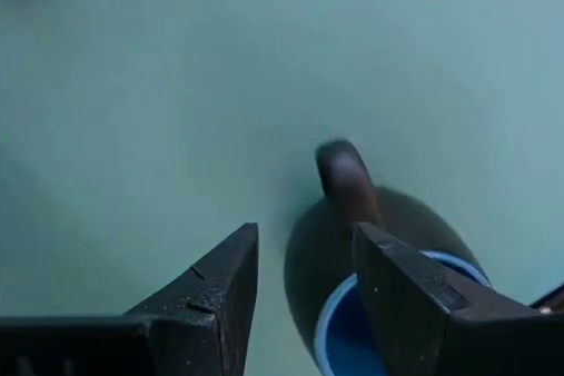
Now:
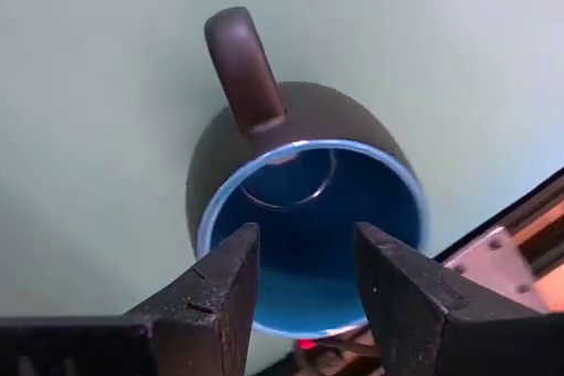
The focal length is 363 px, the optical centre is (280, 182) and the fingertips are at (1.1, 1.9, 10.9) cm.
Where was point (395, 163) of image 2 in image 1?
[470, 266]
